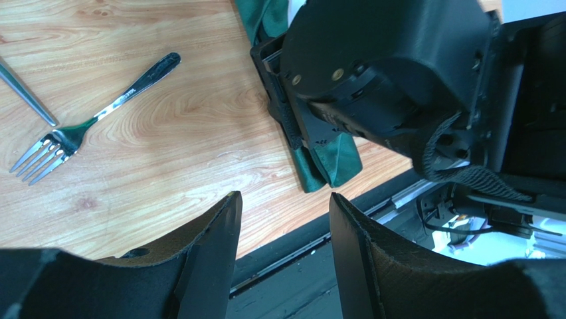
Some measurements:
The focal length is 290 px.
Prompt: Is the robot hand farther right than the silver fork at pixel <56, 147>?
a: No
b: Yes
Response: b: Yes

Prompt: Which horizontal direction in the frame leads the cloth at pixel <327, 164> to the silver fork at pixel <56, 147>?
a: right
b: left
Response: b: left

Prompt: Depth relative to the camera, the cloth at pixel <327, 164> vs the silver fork at pixel <56, 147>: closer or farther?
a: closer
b: farther
Response: b: farther

